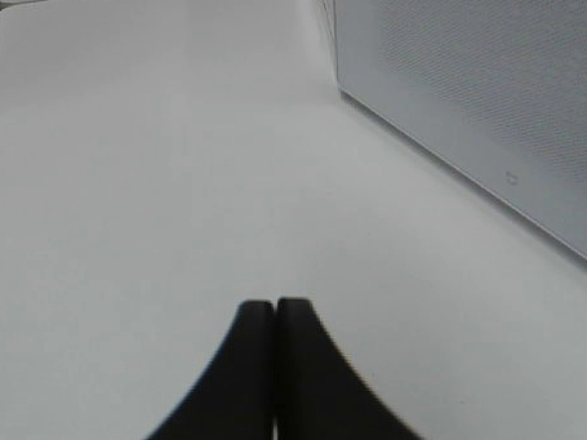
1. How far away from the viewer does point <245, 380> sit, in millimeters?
89 millimetres
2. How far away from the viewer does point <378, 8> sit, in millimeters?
446 millimetres
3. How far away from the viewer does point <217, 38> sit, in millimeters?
633 millimetres
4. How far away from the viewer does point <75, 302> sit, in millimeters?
438 millimetres
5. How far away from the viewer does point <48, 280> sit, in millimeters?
453 millimetres
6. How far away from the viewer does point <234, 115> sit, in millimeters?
551 millimetres
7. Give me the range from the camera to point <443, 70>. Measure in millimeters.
424 millimetres
